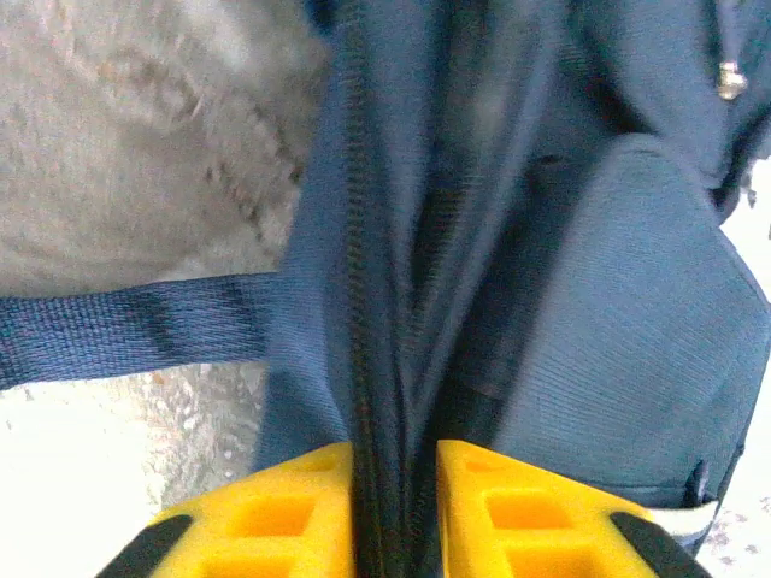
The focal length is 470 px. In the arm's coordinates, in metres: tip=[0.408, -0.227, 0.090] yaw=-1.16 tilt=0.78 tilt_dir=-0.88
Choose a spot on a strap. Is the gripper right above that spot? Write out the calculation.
Strap: pixel (121, 331)
Going straight down, the gripper lands at: (236, 363)
Gap right in the image ~ -0.031 m
Gap up in the image ~ 0.019 m
Image right, in the arm's axes = (cos(yaw), sin(yaw)) = (cos(-1.16), sin(-1.16)) = (0.399, -0.917)
Image up, in the arm's axes = (-sin(yaw), cos(yaw)) = (0.917, 0.399)
Move = gap right * image right + gap up * image up = -0.031 * (0.399, -0.917) + 0.019 * (0.917, 0.399) = (0.005, 0.036) m
Goal = tip + move = (0.408, -0.227) + (0.005, 0.036) = (0.413, -0.191) m
Length of the move = sqrt(0.005**2 + 0.036**2) = 0.036 m
Lined up (within 0.02 m)? 0.036 >= 0.02, so no
